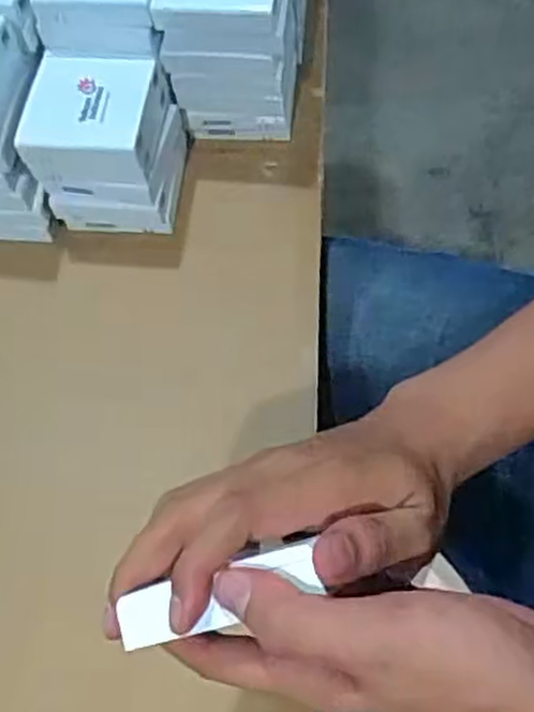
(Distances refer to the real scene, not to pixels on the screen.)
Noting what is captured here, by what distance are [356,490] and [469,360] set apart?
12.3 cm

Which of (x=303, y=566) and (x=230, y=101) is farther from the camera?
(x=230, y=101)

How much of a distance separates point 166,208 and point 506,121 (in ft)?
4.136

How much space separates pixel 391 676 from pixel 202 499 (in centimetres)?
9.9

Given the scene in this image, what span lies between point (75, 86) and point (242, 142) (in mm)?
154

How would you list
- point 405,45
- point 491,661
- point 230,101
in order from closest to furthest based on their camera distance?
point 491,661
point 230,101
point 405,45

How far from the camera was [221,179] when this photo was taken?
2.060ft

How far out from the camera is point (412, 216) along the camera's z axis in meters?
1.525

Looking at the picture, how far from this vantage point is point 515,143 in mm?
1609

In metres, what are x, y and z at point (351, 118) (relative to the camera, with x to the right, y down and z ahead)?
(0.180, -0.507, 1.615)

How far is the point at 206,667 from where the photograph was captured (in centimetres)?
32.1

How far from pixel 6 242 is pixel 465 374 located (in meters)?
0.399

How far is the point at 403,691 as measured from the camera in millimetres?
266

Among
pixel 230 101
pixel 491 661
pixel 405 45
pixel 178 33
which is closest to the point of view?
pixel 491 661

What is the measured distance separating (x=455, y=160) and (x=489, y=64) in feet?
0.907

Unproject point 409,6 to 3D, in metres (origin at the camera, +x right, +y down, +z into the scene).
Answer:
(0.321, -0.786, 1.694)

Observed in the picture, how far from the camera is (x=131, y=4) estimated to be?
517 mm

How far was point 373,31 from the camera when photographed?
1673 mm

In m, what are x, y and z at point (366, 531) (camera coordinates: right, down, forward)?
(0.037, 0.066, 0.290)

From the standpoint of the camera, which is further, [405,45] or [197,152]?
[405,45]

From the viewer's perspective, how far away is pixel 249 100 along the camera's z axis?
0.593m

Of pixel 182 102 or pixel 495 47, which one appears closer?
pixel 182 102

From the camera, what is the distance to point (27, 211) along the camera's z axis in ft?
1.887
